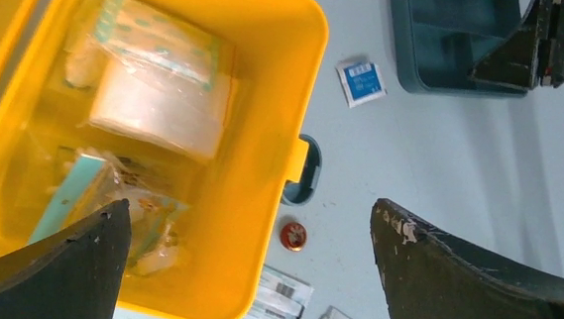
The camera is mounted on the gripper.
| the spot at pixel (426,120) distance to camera (centimeters) | 51.6 |
| the spot at pixel (351,29) depth value (centimeters) | 47.0 |
| nearer item, the spot at pixel (12,117) vs the spot at pixel (325,246) | spot at pixel (12,117) |
